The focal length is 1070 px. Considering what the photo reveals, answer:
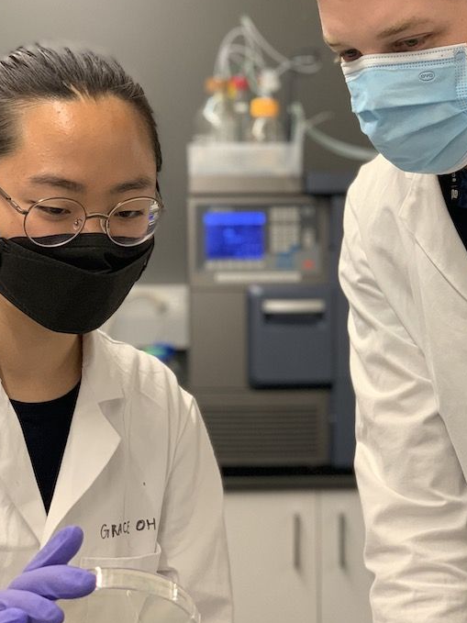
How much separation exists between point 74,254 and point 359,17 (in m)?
0.43

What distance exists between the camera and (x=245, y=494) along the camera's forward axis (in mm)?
2701

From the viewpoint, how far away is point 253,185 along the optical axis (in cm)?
273

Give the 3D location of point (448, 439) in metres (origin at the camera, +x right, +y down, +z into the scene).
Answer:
(0.27, 0.16, 1.33)

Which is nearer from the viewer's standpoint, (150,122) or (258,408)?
(150,122)

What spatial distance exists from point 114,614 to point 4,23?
252cm

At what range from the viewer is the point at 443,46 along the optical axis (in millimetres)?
1183

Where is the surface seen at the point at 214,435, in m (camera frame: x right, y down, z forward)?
(-0.05, 0.32, 2.76)

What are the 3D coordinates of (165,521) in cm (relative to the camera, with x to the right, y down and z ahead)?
(-9, 26, 137)

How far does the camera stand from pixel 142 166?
50.3 inches

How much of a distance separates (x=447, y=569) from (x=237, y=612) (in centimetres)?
153

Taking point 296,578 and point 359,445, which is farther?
point 296,578

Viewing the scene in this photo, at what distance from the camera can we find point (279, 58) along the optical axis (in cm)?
322

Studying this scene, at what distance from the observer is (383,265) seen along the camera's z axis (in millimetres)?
1367

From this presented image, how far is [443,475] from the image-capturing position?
1321 millimetres

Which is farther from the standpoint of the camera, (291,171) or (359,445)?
(291,171)

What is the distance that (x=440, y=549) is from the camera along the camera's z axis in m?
1.28

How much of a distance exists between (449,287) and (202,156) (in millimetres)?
1568

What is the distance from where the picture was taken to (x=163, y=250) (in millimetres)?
3243

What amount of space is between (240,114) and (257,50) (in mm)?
440

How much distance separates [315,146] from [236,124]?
1.49 ft
